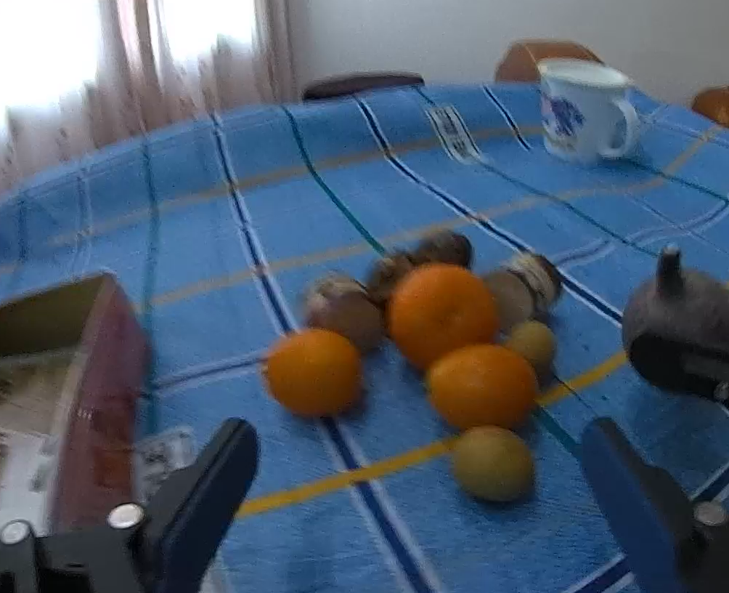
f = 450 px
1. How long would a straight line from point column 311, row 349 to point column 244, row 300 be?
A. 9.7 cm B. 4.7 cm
A
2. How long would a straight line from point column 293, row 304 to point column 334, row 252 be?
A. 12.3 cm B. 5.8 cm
B
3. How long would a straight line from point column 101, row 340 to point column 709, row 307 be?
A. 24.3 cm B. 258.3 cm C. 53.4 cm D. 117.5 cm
A
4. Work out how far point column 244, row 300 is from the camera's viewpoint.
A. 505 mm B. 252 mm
B
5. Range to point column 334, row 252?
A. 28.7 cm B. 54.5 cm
A
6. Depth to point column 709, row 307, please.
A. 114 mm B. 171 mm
A
